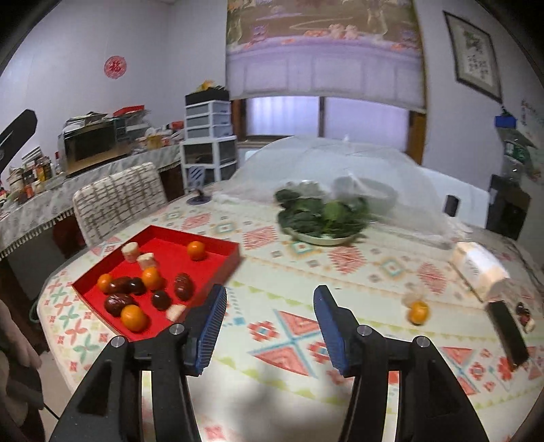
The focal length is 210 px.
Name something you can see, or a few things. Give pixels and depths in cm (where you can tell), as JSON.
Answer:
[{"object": "clear mesh food cover", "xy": [340, 159]}, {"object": "white box", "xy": [479, 263]}, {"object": "lone orange", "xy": [419, 312], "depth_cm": 21.1}, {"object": "chair", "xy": [119, 200], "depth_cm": 61.0}, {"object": "red tray", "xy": [221, 249], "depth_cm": 36.3}]

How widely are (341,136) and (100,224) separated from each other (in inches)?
61.37

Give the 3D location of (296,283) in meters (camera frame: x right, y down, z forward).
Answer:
(0.043, 0.074, 0.312)

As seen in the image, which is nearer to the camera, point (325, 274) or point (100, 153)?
point (325, 274)

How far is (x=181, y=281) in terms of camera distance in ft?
0.90

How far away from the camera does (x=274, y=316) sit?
257mm

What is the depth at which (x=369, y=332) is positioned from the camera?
70 millimetres

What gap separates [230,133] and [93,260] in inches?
57.86

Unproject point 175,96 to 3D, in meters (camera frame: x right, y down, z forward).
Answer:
(-0.918, -1.365, 1.583)

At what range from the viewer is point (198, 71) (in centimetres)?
137.7

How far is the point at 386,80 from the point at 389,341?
60.31 inches

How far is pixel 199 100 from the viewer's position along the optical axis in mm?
1286

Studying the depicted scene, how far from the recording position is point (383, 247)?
392 millimetres

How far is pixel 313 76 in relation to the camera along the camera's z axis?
3.621 feet

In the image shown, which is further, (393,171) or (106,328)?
(393,171)

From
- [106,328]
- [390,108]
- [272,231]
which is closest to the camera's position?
[106,328]

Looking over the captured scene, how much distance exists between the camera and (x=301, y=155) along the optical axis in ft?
1.89

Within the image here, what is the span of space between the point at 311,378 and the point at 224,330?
0.12 metres
